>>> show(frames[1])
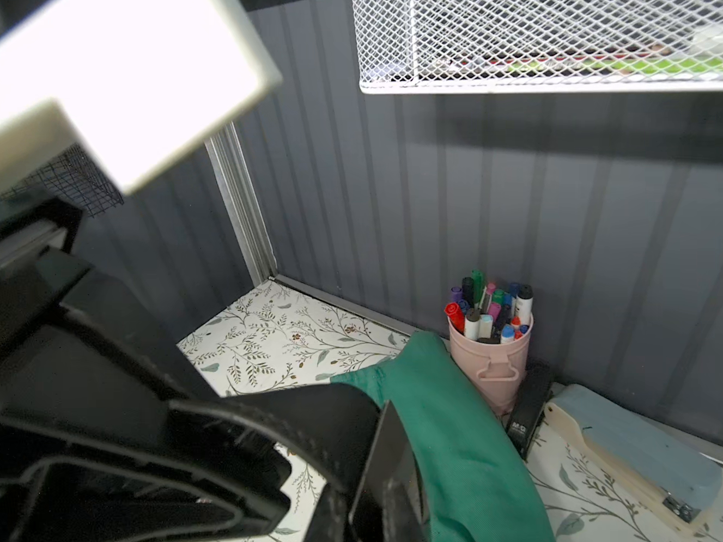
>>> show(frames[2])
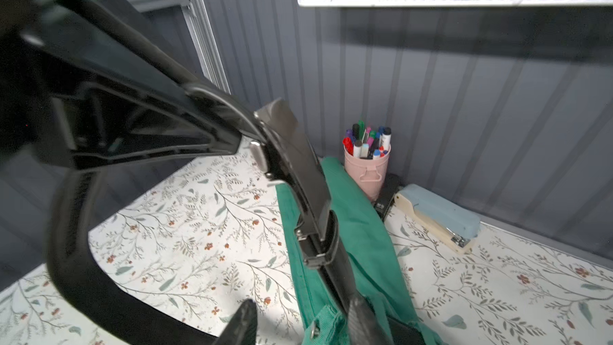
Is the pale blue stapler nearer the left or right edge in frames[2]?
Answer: right
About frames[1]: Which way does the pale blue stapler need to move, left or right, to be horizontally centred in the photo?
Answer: left
